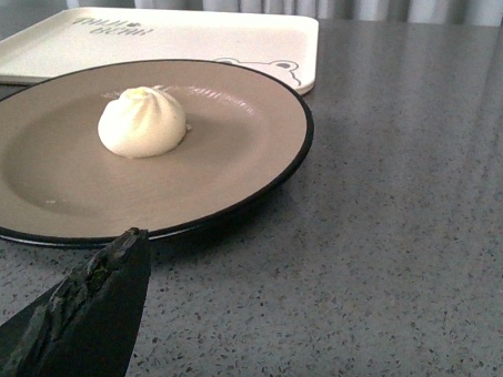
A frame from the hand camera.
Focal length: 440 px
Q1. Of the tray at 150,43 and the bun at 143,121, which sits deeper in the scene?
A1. The tray.

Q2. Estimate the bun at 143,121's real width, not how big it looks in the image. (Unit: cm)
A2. Around 5.8 cm.

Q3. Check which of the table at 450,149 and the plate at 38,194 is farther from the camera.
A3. The table.

